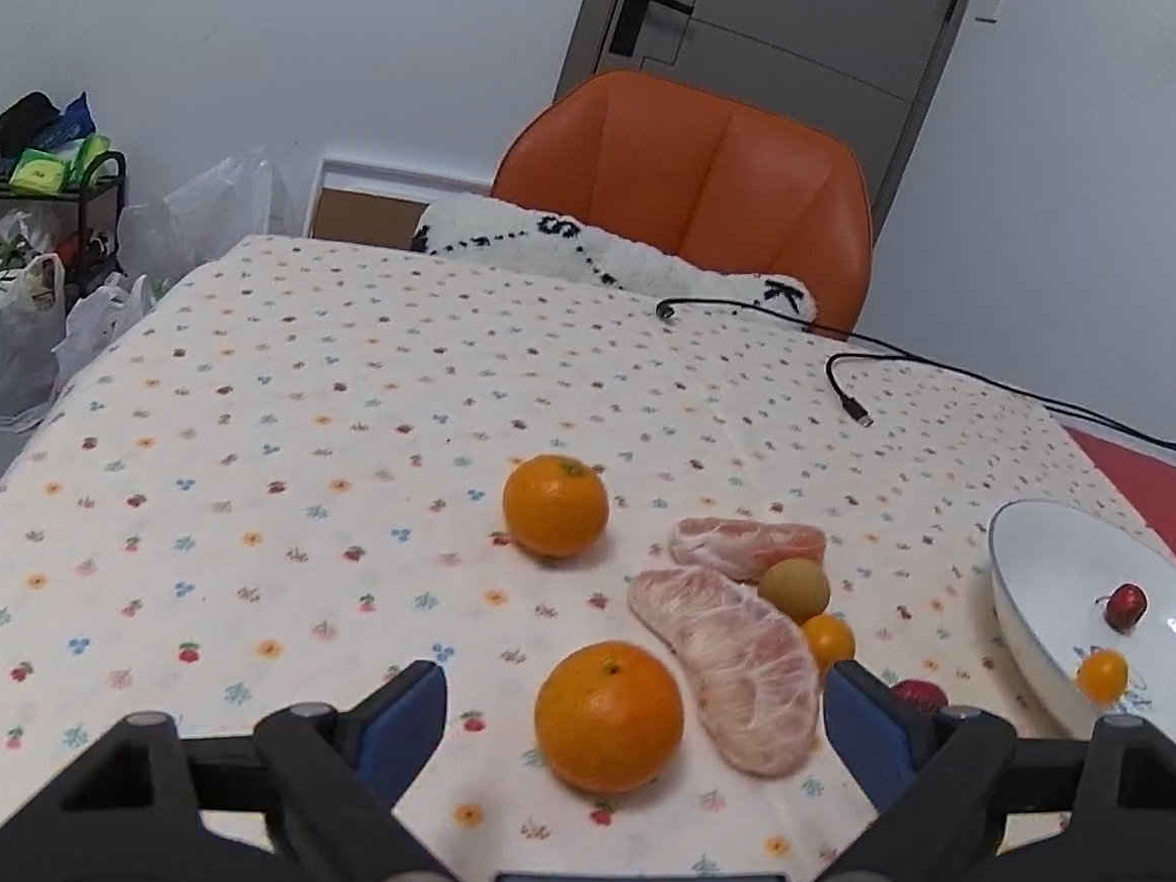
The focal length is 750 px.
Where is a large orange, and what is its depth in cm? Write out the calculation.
Location: (610, 720)
Edge pixels: (536, 739), (680, 697)
Span in pixels = √((680 − 536)² + (739 − 697)²) = 150 px
True span ≈ 4.0 cm
Distance from the camera = focal length × true span / span in pixels = 750 × 4.0 / 150 = 20.0 cm
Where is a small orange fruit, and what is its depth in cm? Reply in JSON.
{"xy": [828, 638], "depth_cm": 25.6}
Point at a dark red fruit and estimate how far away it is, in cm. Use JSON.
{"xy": [1126, 606], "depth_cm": 33.2}
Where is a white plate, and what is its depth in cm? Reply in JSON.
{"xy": [1058, 560], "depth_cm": 36.1}
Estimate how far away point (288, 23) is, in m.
1.272
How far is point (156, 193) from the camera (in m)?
1.409
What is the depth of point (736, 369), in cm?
48.7
